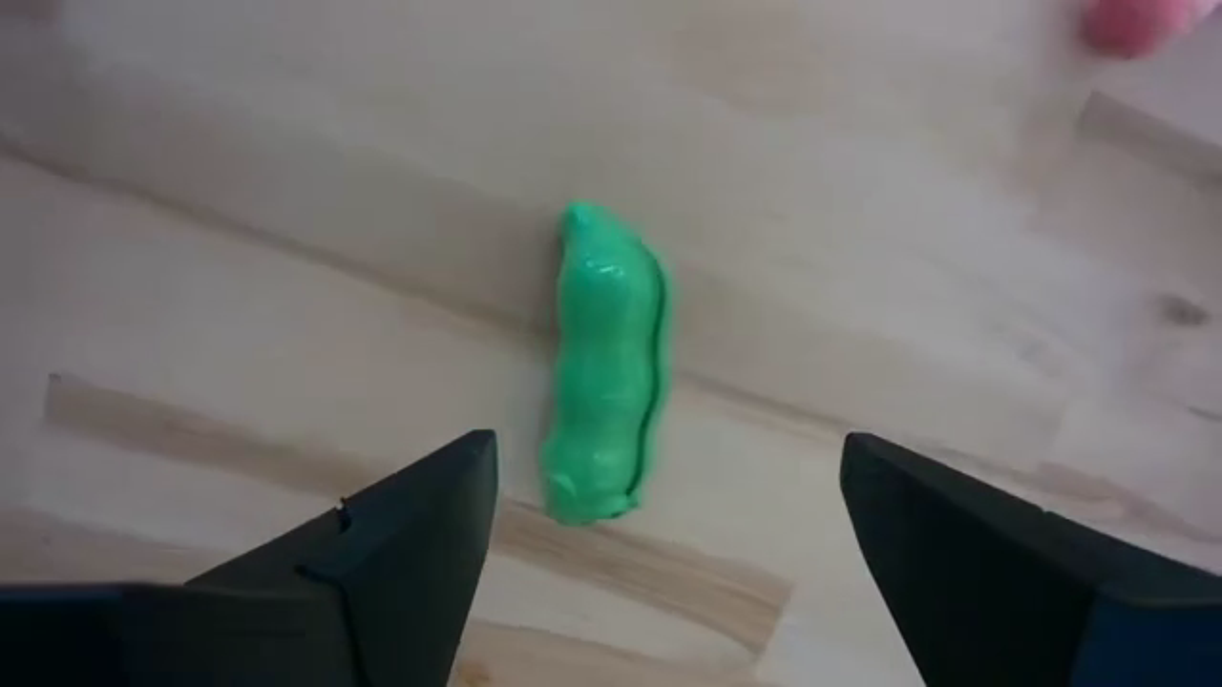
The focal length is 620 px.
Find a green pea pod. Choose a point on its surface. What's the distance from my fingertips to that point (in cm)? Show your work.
Where the fingertips would meet: at (674, 461), depth ≈ 11.0 cm
Green pea pod: at (613, 361), depth ≈ 17.3 cm
Ahead = object depth - fingertip depth = 17.3 - 11.0 = 6.3 cm
Right of the fingertips ≈ -1.1 cm
Down from the fingertips ≈ -1.7 cm
Straight-line distance = √(ahead² + right² + down²) = √(6.3² + (-1.1)² + (-1.7)²) = 6.6 cm
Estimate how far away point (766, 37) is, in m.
0.174
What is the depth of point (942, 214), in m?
0.196
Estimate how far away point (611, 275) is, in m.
0.166
